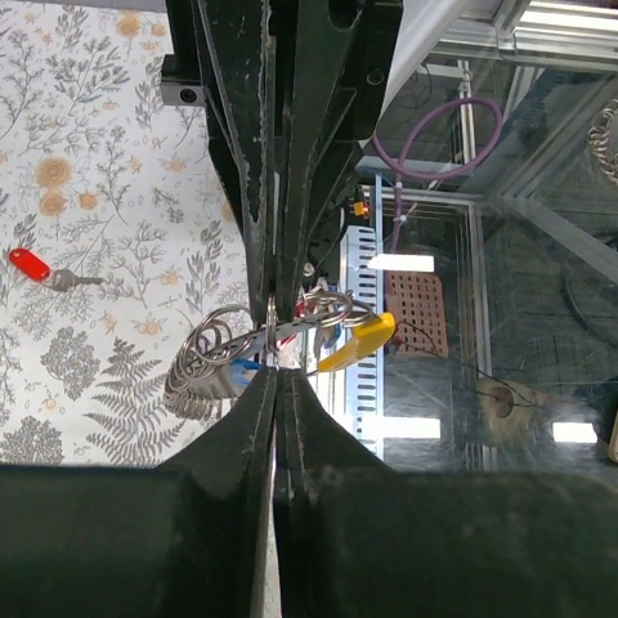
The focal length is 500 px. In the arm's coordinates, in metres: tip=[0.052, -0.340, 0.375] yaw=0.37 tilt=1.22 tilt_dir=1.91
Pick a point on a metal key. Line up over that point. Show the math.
Metal key: at (65, 280)
Going straight down, the gripper lands at: (250, 458)
Error right in the image ≈ -0.200 m
Error up in the image ≈ 0.181 m
Image right, in the arm's axes = (cos(yaw), sin(yaw)) = (cos(0.37), sin(0.37)) = (0.932, 0.362)
Image up, in the arm's axes = (-sin(yaw), cos(yaw)) = (-0.362, 0.932)
Move = error right * image right + error up * image up = -0.200 * (0.932, 0.362) + 0.181 * (-0.362, 0.932) = (-0.252, 0.096) m
Goal = tip + move = (0.052, -0.340) + (-0.252, 0.096) = (-0.200, -0.244) m
Length of the move = sqrt((-0.252)^2 + 0.096^2) = 0.270 m
Lined up already (within 0.02 m)? 0.270 >= 0.02, so no
